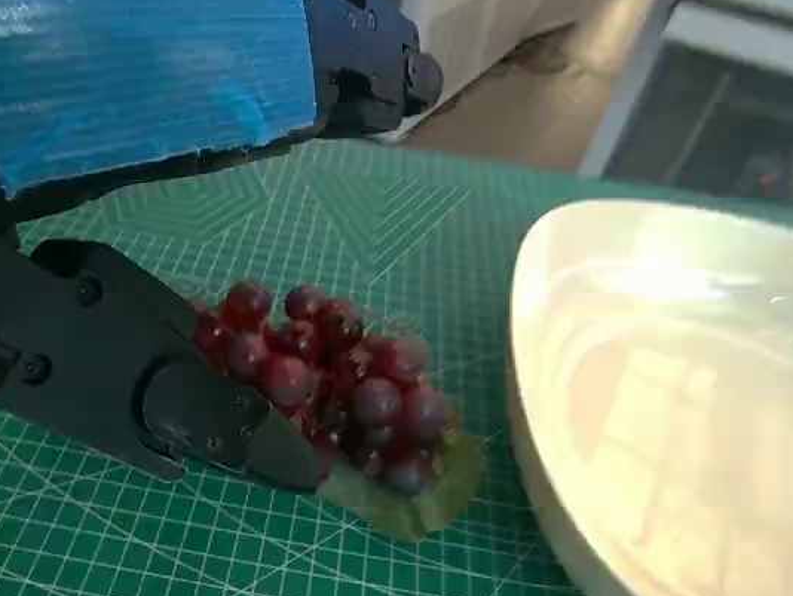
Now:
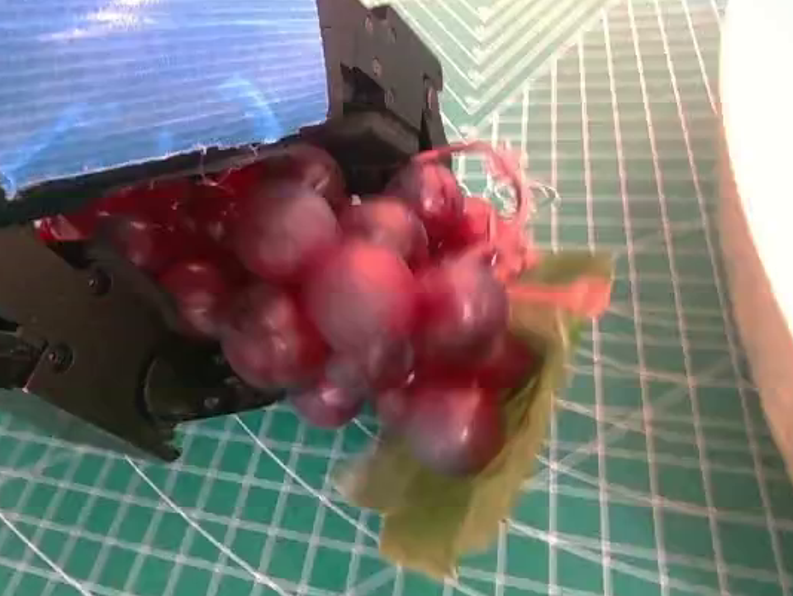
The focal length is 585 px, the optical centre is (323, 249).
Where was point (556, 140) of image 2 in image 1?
[423, 292]
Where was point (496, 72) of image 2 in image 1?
[387, 238]
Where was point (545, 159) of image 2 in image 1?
[416, 303]
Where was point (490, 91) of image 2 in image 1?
[384, 251]
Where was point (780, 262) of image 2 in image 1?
[525, 383]
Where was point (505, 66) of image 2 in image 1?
[394, 235]
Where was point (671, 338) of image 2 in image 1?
[478, 416]
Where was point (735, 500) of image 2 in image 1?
[501, 496]
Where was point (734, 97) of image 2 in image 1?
[515, 307]
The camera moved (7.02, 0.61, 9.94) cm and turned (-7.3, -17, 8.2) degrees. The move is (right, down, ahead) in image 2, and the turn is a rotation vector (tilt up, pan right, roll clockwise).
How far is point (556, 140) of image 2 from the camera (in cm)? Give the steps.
Same point in image 1: (423, 292)
Lens distortion: small
Without the rotation = (423, 292) rotated by (7.3, 17, -8.2) degrees = (617, 188)
Disparity in x = 617 - 556 = 61 px
Pixels from centre = 617 - 323 = 294 px
Depth = (focal length * move right - pixels from centre * move ahead) / disparity = (585 * 7.02 - 294 * 9.94) / 61 = (4106.7 - 2922.36) / 61 = 1184.34 / 61 = 19.4 cm
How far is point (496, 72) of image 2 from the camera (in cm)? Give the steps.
Same point in image 1: (387, 238)
Lens distortion: small
Without the rotation = (387, 238) rotated by (7.3, 17, -8.2) degrees = (568, 135)
Disparity in x = 568 - 496 = 72 px
Pixels from centre = 568 - 323 = 245 px
Depth = (focal length * move right - pixels from centre * move ahead) / disparity = (585 * 7.02 - 245 * 9.94) / 72 = (4106.7 - 2435.3) / 72 = 1671.4 / 72 = 23.2 cm
